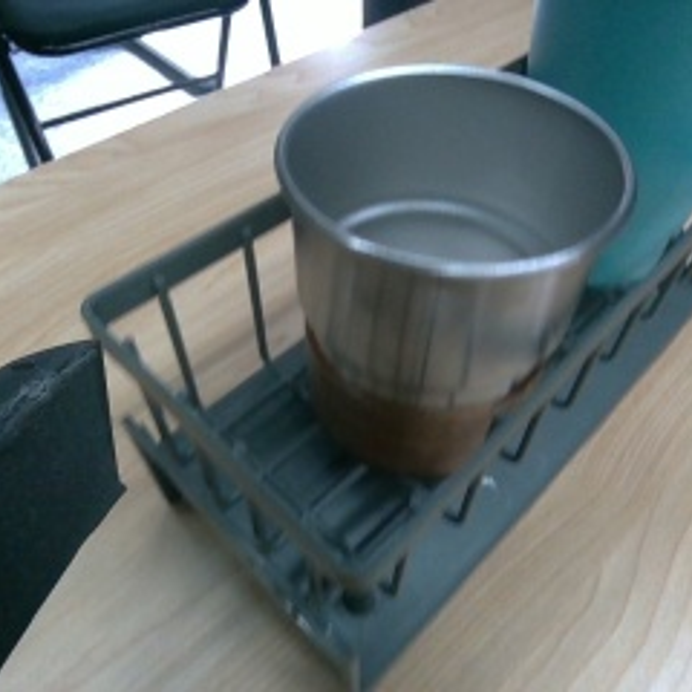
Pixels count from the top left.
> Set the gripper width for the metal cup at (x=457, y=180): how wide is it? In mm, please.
67 millimeters
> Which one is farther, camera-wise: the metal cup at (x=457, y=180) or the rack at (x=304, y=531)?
the metal cup
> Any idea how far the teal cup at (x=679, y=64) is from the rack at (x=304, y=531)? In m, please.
0.146 meters
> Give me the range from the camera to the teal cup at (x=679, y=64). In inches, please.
6.2 inches
